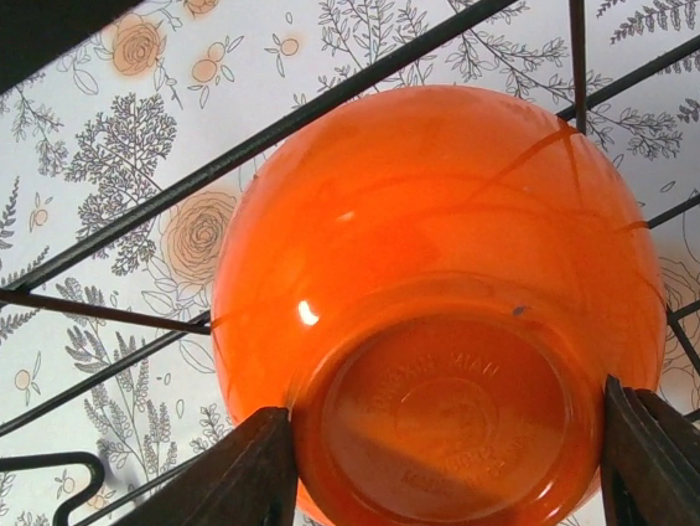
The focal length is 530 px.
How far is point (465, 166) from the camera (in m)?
0.097
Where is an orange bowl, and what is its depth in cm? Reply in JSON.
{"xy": [436, 303], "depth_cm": 8.4}
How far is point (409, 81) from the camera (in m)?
0.212
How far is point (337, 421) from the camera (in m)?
0.091
